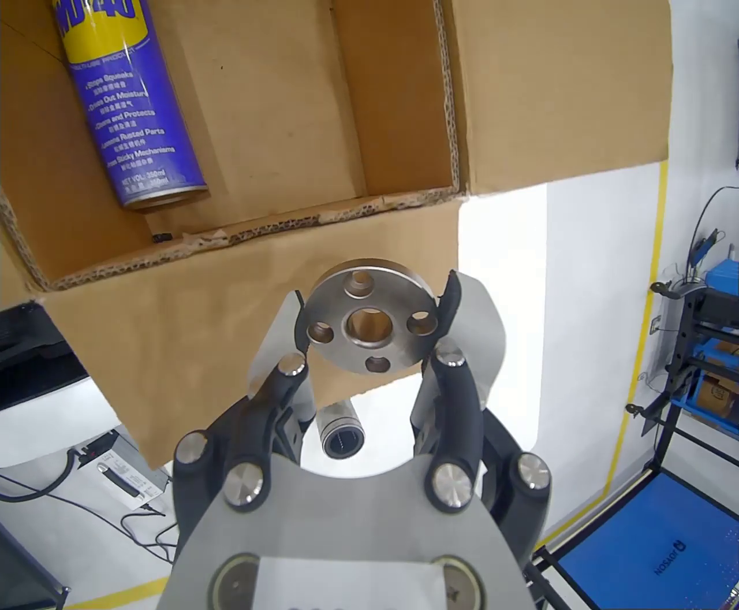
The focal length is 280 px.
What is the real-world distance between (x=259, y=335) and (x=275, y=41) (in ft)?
0.886

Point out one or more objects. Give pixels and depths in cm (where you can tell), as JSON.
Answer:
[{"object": "small metal cylinder", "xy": [343, 432], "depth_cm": 33.3}, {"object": "round metal flange", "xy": [398, 292]}]

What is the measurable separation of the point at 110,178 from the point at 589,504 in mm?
3602

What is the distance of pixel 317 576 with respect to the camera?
0.158 feet

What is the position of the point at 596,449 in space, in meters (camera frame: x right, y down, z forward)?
(1.846, 1.176, 1.920)

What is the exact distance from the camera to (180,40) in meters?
0.224

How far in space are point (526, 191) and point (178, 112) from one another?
405 millimetres

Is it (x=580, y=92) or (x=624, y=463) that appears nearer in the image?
(x=580, y=92)

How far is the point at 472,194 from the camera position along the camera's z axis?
16.9 cm

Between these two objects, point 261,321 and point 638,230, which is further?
point 638,230

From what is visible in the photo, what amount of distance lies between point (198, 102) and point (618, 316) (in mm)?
2203

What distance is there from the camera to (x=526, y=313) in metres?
0.426

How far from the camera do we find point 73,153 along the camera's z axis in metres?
0.167

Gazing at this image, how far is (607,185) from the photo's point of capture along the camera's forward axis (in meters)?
1.250

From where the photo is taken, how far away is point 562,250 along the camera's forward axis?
1.259 meters

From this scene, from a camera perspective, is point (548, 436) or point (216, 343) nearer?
point (216, 343)

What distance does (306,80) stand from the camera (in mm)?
259

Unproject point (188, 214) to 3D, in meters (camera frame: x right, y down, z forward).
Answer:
(-0.160, -0.078, 0.264)
